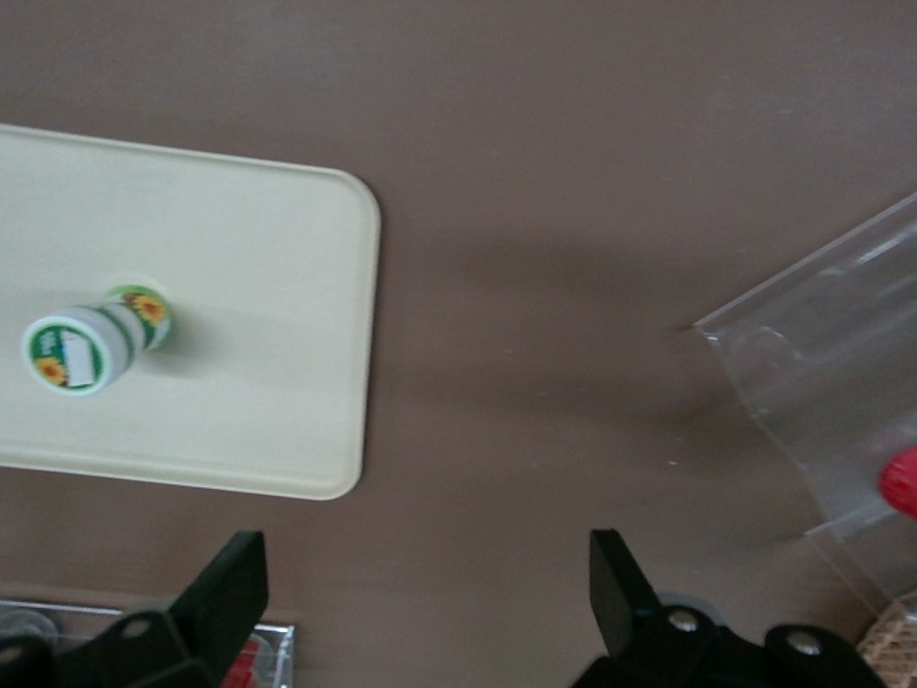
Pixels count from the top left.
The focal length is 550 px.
For the tray @ (274, 287), what's the left/right correction for the gripper (m)? Reply in plain English.
About 0.133 meters left, I think.

From the wrist cam's point of view, where is the gum @ (88, 344) relative to the gripper's aim, horizontally and vertically (m)? Reply in plain English.
Translate 0.223 meters left and 0.030 meters up.

What up/down adjustment of the end effector, in its own frame, centers it on the tray @ (274, 287) (m)? Reply in plain English.
Move 0.063 meters up.

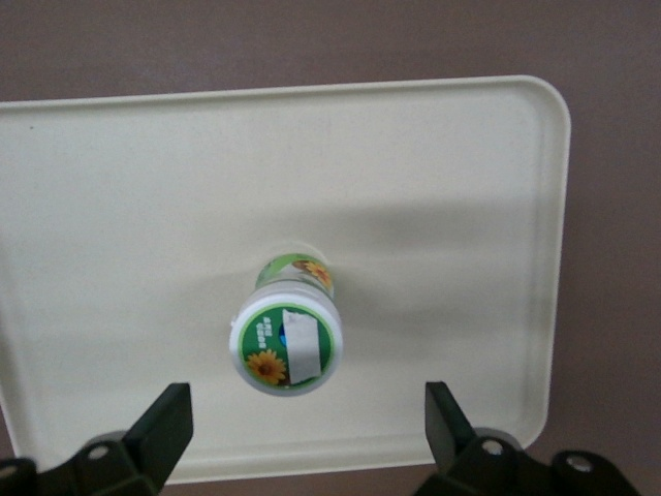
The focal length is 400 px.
For the tray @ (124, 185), what's the left/right correction for the gripper (m)? Reply in plain English.
About 0.123 meters left, I think.

What up/down adjustment of the end effector, in its own frame, centers it on the tray (m)? Reply in plain English.
Move 0.080 meters up.

